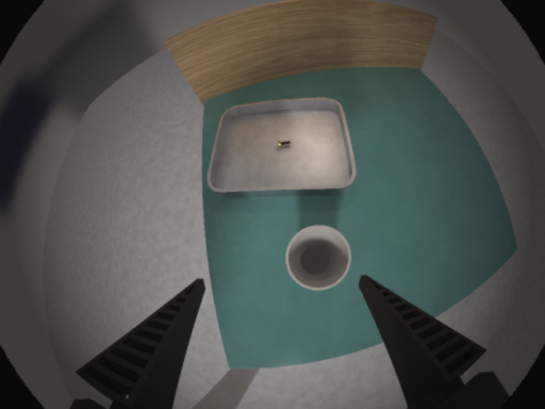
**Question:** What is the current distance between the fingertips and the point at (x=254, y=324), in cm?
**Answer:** 23.6cm.

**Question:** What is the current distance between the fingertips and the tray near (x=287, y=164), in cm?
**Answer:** 29.2cm.

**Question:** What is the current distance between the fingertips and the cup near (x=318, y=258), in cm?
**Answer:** 20.5cm.

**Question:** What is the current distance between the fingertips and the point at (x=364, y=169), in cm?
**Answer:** 31.5cm.

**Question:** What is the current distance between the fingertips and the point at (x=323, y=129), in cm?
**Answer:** 36.8cm.

